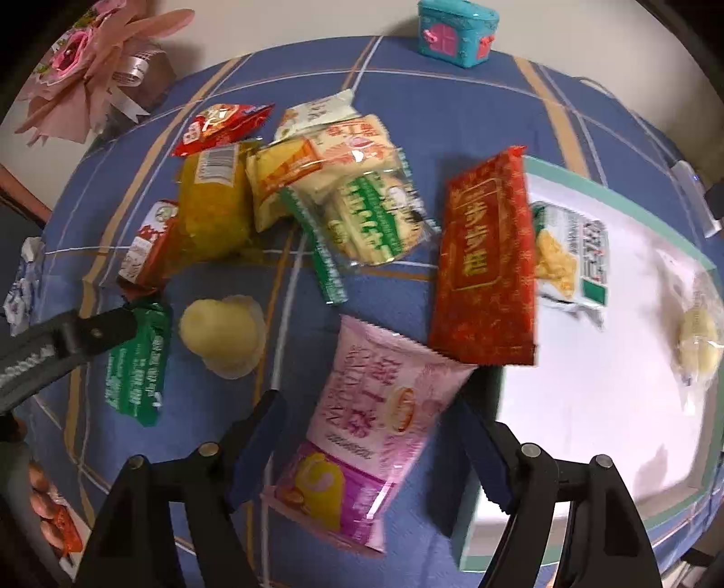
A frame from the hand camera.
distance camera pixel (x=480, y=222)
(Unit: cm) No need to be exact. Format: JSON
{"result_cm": 12}

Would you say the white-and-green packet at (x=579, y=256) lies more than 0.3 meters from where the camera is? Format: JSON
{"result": false}

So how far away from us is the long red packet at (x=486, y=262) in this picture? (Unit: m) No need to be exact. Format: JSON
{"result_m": 0.12}

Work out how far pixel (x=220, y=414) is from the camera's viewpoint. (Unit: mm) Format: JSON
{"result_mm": 139}

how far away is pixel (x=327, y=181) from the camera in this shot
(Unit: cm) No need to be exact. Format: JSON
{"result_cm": 13}

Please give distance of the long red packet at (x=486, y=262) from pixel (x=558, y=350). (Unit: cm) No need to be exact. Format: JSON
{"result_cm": 7}

